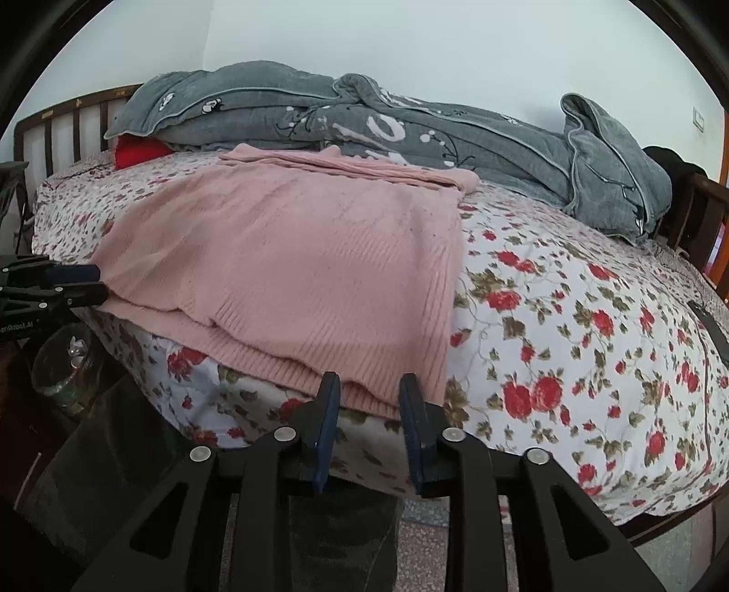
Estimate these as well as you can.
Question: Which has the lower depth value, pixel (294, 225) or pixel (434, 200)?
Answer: Pixel (294, 225).

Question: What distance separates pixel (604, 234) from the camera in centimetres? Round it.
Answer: ~45cm.

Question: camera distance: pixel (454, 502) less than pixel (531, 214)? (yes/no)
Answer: Yes.

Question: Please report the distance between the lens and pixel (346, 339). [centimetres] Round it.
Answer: ~13cm.

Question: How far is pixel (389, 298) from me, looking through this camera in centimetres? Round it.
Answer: ~15cm.

